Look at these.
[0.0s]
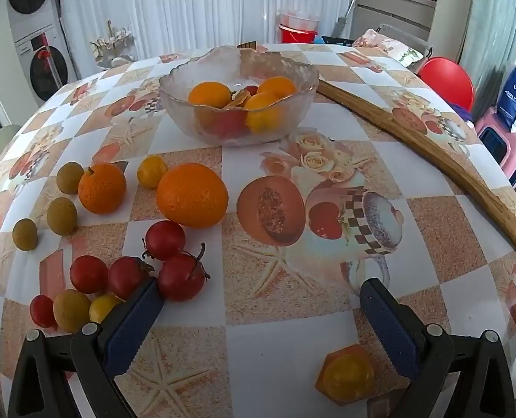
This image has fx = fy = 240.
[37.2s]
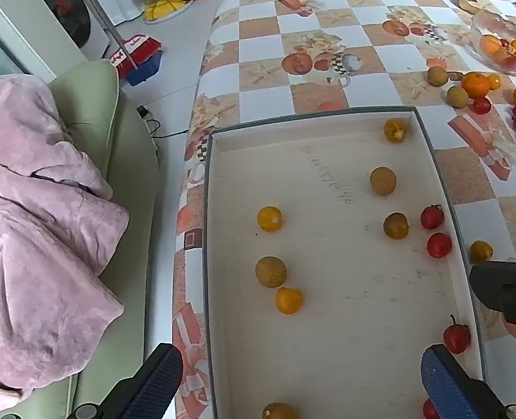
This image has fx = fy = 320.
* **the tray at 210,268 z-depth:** 25.7 cm.
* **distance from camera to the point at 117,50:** 128.5 cm.
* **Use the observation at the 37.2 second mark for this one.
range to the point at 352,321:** 23.4 cm.
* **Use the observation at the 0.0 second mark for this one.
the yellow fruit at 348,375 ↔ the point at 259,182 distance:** 12.4 cm.
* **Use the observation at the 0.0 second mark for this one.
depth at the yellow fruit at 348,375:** 7.4 cm.
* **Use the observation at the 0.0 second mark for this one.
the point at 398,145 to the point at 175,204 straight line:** 19.4 cm.
